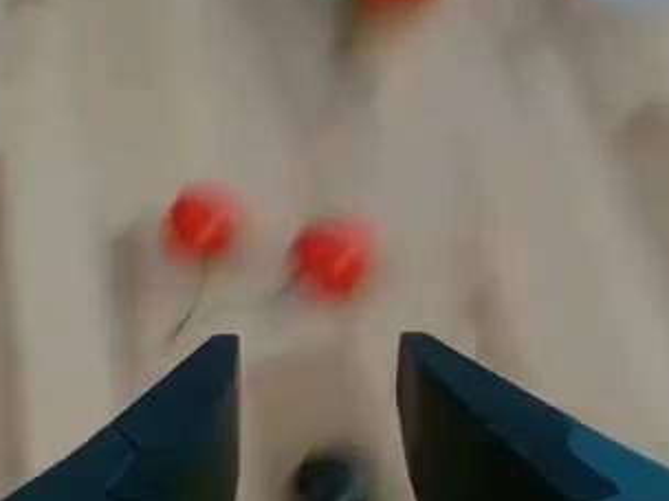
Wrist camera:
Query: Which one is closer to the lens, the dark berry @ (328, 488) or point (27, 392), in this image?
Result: Pretty sure it's the dark berry @ (328, 488).
